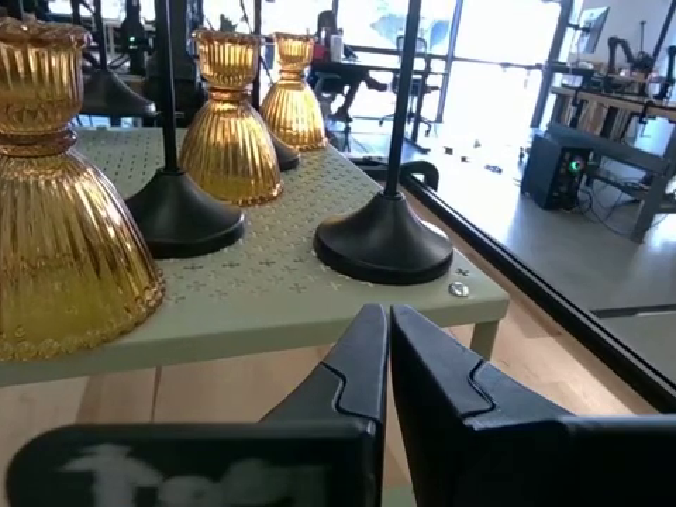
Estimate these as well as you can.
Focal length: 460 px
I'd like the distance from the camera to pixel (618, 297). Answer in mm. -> Looks like 2418 mm.
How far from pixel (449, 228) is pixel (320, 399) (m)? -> roughly 0.607 m
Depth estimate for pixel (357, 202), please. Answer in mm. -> Estimated at 292 mm.
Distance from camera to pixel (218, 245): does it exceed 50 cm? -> no
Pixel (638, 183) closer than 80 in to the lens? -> no
